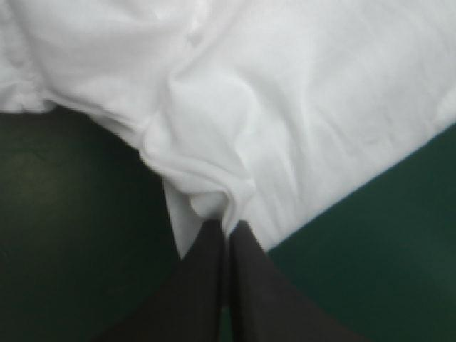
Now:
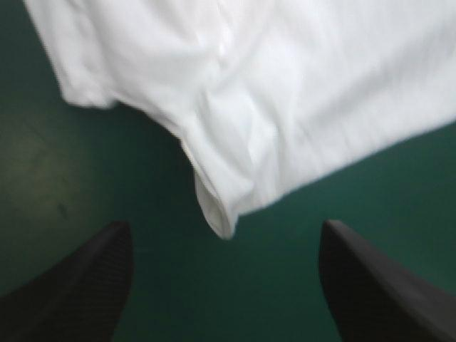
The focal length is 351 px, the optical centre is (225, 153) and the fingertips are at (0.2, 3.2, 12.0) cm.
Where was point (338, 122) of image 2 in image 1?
[378, 110]
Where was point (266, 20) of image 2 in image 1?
out of view
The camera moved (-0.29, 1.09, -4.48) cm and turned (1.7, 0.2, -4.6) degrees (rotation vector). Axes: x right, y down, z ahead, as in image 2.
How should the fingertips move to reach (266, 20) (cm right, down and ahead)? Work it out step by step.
In image 1: out of view, so can't triangulate
Depth by eye: about 17.0 cm
Right of the camera = (x - centre x) * depth / focal length = (266 - 225) * 17.0 / 351 = 2.0 cm
Down from the camera = (y - centre y) * depth / focal length = (20 - 153) * 17.0 / 351 = -6.4 cm
From the fingertips = (right, down, depth) - fingertips = (2.0, -6.4, 17.0) - (0.2, 3.2, 12.0) = (1.8, -9.6, 5.0) cm
Would closing now pinch that exact spot? no
